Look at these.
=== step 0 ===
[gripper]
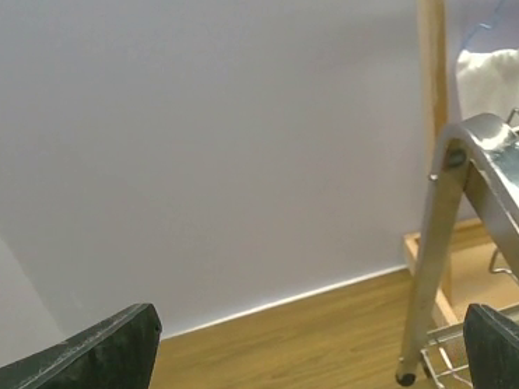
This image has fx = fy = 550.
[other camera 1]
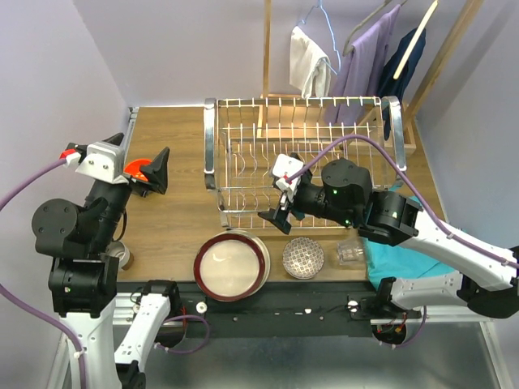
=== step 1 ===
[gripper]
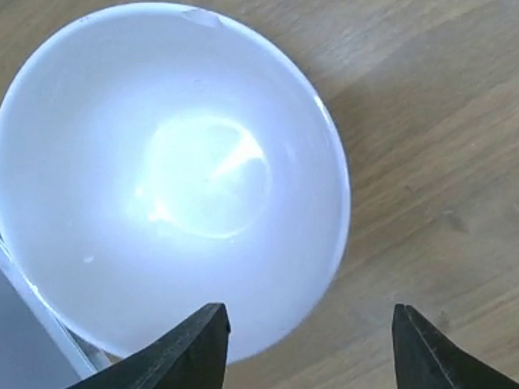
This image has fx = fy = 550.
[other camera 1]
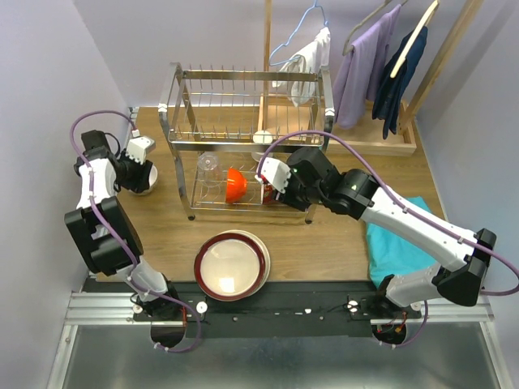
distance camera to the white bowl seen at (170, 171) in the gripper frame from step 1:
9 inches
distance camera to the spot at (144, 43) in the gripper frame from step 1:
7 inches
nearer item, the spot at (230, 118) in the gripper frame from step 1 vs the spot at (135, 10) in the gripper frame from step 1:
the spot at (135, 10) in the gripper frame from step 1
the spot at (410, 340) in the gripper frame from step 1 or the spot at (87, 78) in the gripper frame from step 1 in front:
the spot at (410, 340) in the gripper frame from step 1
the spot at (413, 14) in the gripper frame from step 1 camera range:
9 inches
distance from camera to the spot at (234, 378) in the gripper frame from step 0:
30 inches
